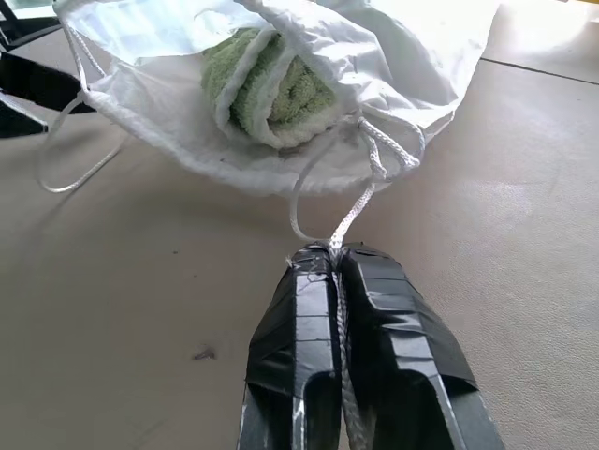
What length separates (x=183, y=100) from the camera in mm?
185

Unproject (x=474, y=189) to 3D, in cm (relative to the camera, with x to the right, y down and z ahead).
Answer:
(7.3, -1.5, 15.2)

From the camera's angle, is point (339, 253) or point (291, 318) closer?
point (291, 318)

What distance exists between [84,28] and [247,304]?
0.160 metres

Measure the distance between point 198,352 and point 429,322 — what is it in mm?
88

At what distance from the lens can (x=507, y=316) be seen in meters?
0.116

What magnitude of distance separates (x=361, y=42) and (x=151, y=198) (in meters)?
0.124

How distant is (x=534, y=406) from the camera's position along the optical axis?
9.8 cm

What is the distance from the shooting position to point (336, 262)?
0.087m

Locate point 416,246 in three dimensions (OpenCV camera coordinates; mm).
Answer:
(45, 7, 139)

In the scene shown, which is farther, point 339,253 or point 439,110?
point 439,110

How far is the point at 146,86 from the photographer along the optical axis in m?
0.187

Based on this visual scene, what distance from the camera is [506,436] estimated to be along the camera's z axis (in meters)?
0.095

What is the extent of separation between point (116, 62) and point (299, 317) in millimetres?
189

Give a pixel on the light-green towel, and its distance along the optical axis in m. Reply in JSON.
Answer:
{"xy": [271, 89], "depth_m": 0.147}

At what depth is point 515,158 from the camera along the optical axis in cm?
16.1

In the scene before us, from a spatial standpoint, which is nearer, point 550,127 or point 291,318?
point 291,318

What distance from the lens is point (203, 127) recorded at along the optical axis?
18.1 centimetres
